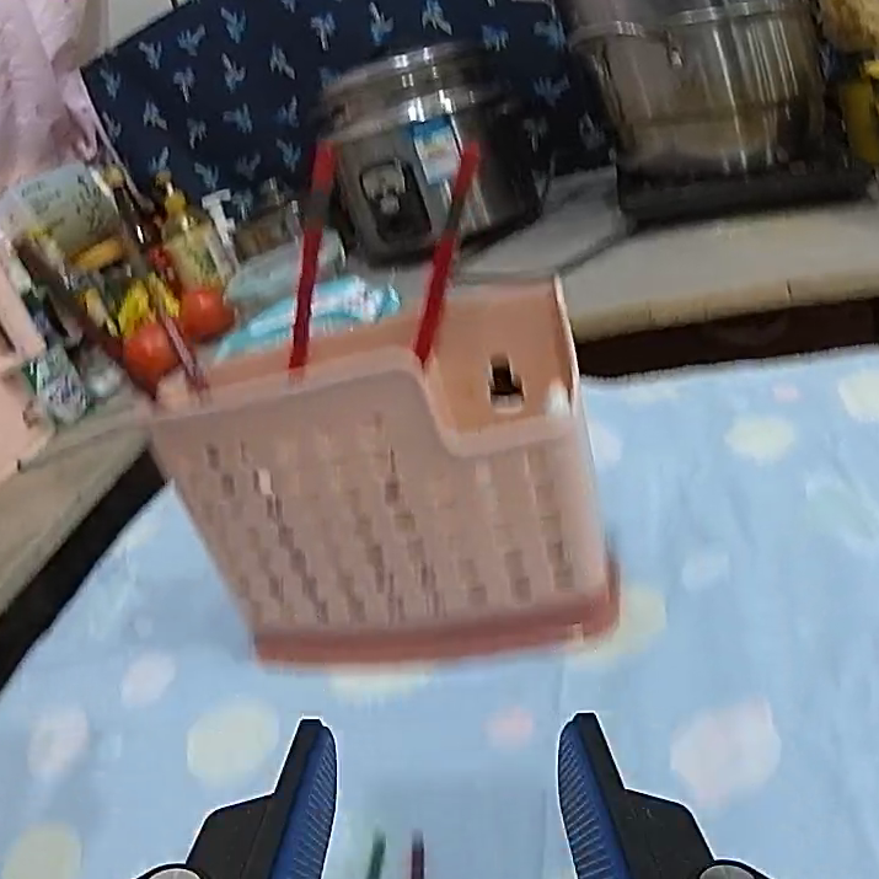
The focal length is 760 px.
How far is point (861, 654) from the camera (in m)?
0.272
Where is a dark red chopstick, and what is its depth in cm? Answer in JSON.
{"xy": [417, 867], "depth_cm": 26.3}
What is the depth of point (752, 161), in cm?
66.9
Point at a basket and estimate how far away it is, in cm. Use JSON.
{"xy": [376, 507], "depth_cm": 31.0}
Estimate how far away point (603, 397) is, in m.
0.514
